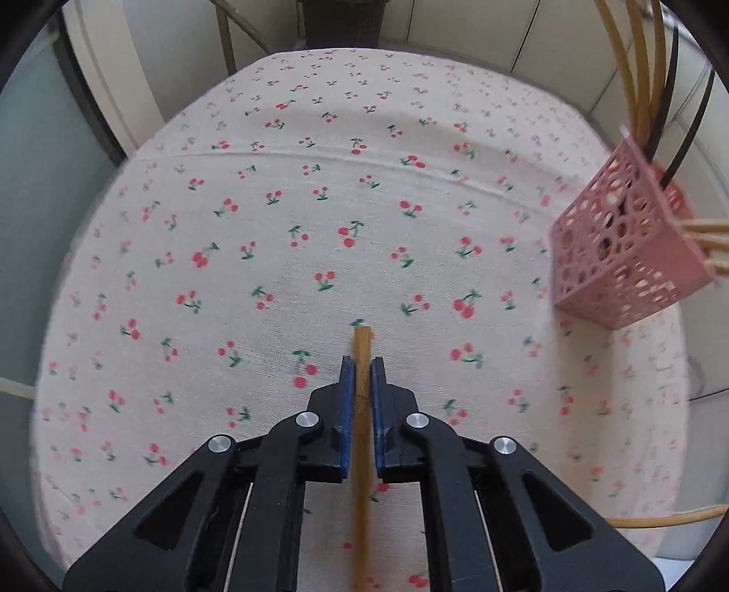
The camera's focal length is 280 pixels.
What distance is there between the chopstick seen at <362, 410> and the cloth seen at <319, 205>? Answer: 11.6 centimeters
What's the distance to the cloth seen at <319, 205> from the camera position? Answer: 16.1 centimeters
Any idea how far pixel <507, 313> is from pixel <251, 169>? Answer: 18.9 centimeters
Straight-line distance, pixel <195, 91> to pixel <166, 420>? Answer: 58.4 centimeters
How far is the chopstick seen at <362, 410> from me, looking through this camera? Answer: 11.8 centimeters
